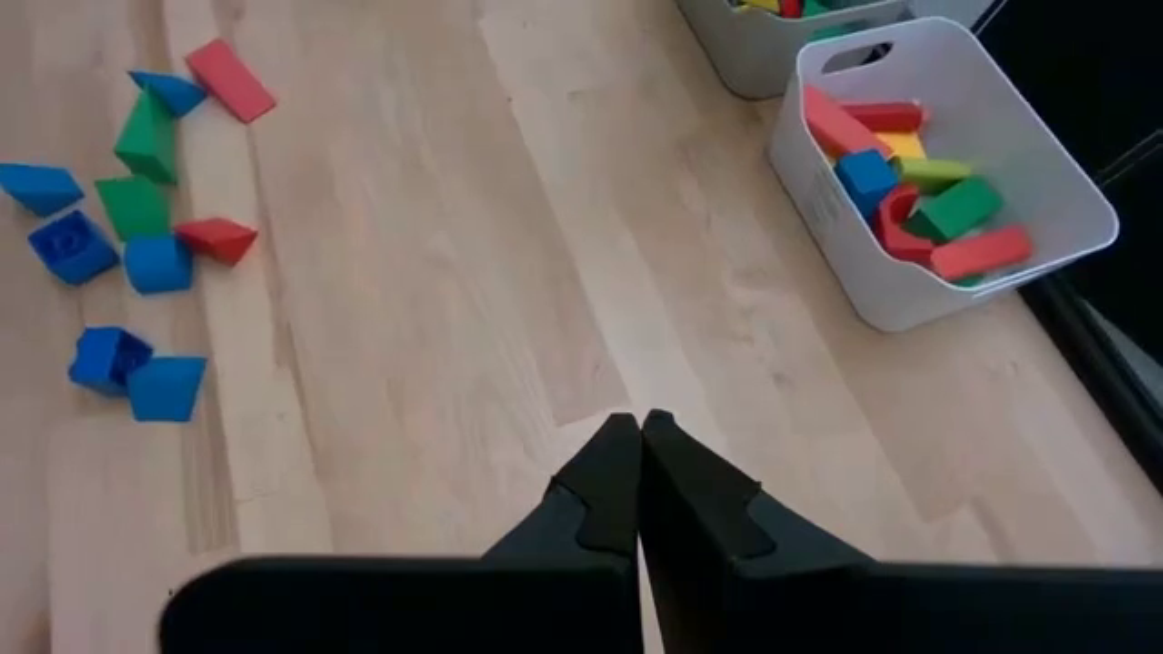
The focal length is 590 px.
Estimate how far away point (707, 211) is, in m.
0.434
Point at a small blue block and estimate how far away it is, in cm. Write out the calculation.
Position in the image: (69, 244)
Opposite edges: (54, 220), (92, 277)
Size in pixels = √((92 − 54)² + (277 − 220)²) = 69 px
Physical size ≈ 4.1 cm
Distance from the camera = focal length × physical size ÷ size in pixels = 590 × 4.1 ÷ 69 = 35.1 cm
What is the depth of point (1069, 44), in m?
1.215
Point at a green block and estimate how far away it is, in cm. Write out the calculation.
Position in the image: (142, 148)
Opposite edges: (145, 91), (145, 177)
Size in pixels = 177 − 91 = 86 px
Physical size ≈ 6.1 cm
Distance from the camera = focal length × physical size ÷ size in pixels = 590 × 6.1 ÷ 86 = 41.8 cm
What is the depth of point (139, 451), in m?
0.337
